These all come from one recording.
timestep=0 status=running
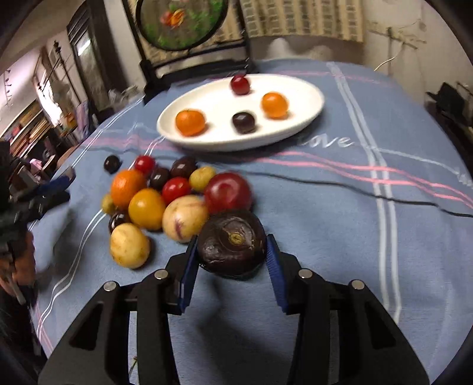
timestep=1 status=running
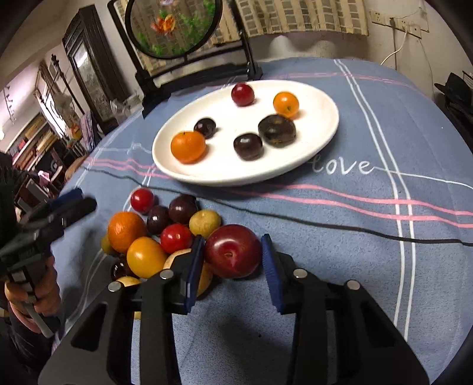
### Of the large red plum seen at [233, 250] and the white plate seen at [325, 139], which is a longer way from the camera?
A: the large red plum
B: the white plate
B

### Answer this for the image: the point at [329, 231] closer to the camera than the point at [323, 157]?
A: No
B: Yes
B

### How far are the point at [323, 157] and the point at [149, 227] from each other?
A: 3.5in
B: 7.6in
B

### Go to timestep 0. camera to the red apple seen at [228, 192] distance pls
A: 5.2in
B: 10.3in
A

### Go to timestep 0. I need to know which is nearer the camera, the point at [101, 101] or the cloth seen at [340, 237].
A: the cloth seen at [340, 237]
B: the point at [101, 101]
A

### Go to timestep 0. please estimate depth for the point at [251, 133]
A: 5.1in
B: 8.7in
B

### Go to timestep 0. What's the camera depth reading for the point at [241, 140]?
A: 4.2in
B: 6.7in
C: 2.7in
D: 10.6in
B

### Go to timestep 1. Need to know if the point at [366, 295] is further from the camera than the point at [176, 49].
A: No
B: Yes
A

